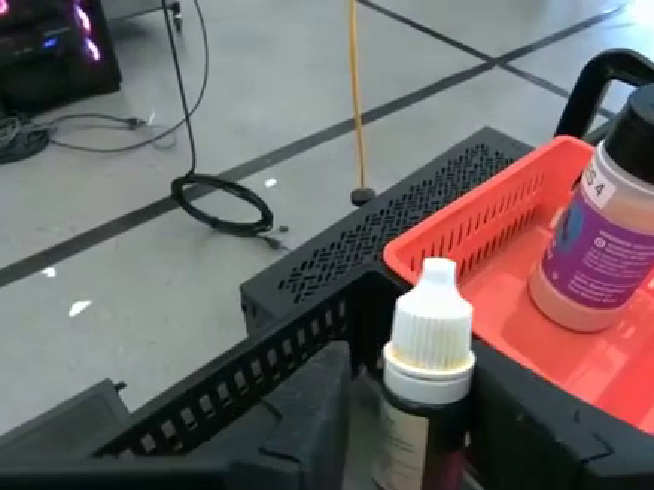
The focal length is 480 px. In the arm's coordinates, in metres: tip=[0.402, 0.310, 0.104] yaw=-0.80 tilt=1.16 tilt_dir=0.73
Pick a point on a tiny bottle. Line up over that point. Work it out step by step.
Tiny bottle: pixel (420, 379)
Going straight down, the gripper lands at: (401, 357)
Offset right in the picture ≈ 0.001 m
Offset up in the picture ≈ -0.015 m
Picture right, in the arm's axes = (cos(yaw), sin(yaw)) = (cos(-0.80), sin(-0.80)) = (0.697, -0.717)
Picture up, in the arm's axes = (-sin(yaw), cos(yaw)) = (0.717, 0.697)
Move = offset right · picture right + offset up · picture up = 0.001 · (0.697, -0.717) + (-0.015) · (0.717, 0.697) = (-0.010, -0.011) m
Target = tip + move = (0.402, 0.310) + (-0.010, -0.011) = (0.392, 0.299) m
Distance to move = √((-0.010)² + (-0.011)²) = 0.015 m
Lined up before the move (within 0.02 m)? 0.015 < 0.02, so yes
